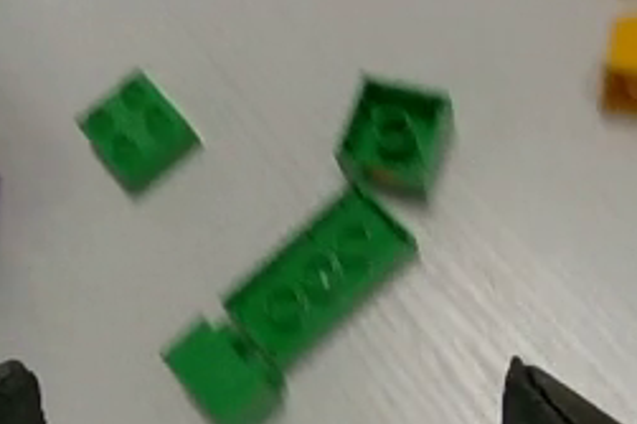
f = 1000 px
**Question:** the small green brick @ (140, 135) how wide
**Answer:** 3.2 centimeters

